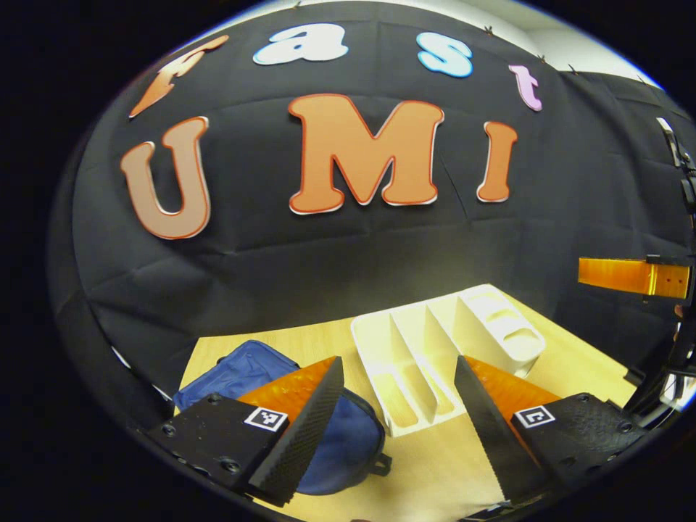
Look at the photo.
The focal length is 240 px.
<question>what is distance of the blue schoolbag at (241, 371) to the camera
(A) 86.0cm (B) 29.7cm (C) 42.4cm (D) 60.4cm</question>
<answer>C</answer>
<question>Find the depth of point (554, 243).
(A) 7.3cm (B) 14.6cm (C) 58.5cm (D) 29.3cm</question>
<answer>C</answer>
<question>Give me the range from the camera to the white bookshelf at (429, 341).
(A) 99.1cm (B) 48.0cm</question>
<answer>B</answer>
